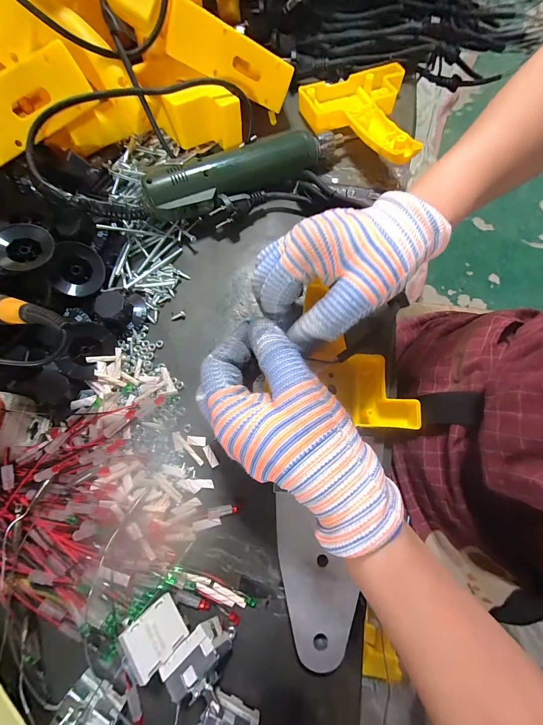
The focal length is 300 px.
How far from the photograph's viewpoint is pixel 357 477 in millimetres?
145

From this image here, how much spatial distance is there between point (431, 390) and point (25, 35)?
1.666 ft

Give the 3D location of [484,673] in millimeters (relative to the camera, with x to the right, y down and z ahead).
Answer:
(104, 151, 144)

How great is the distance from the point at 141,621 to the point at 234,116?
1.444 ft

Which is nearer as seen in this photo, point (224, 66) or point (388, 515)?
point (388, 515)

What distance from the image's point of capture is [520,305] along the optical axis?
43.62 inches

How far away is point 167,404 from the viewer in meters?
0.262

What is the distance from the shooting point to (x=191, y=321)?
0.290 meters

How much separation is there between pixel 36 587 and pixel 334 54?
0.608 metres

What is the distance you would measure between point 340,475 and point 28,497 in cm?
24.8

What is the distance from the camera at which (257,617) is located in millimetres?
220

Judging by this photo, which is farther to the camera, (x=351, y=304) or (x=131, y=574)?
(x=131, y=574)

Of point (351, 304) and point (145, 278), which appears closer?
point (351, 304)

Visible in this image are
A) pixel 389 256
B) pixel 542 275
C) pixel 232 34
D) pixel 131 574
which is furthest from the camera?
pixel 542 275

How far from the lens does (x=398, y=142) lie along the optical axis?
0.301 meters

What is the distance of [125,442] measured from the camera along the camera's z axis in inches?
9.79

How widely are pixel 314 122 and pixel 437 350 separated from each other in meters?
0.302

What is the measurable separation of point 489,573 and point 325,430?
286 mm

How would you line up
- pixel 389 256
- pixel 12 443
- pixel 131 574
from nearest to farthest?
1. pixel 389 256
2. pixel 131 574
3. pixel 12 443

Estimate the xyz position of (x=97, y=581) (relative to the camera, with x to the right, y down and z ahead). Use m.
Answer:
(-0.122, 0.154, 0.209)

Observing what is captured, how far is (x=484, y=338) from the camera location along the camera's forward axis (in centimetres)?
30.8

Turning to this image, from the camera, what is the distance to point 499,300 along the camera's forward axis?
1.121 metres

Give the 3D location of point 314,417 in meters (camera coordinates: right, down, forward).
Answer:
(0.021, 0.027, 0.148)
